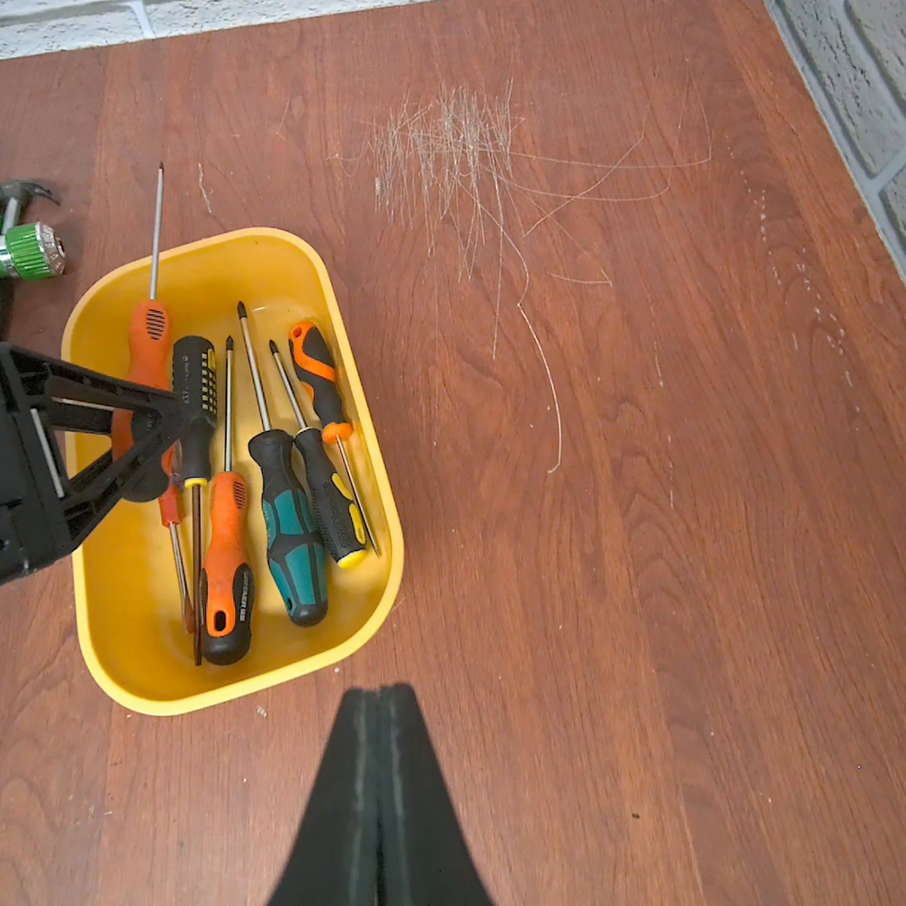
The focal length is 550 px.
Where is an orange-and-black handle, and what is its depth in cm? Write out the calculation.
Position in the image: (307, 343)
Opposite edges: (297, 324), (345, 439)
Size in the image = sqrt((345 - 297)^2 + (439 - 324)^2) = 125 px
Actual size: about 8.2 cm
Distance from the camera = focal length * actual size / size in the image = 550 * 8.2 / 125 = 36.1 cm
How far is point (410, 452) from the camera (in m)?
0.356
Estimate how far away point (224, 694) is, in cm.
24.9
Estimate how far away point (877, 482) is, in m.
0.334
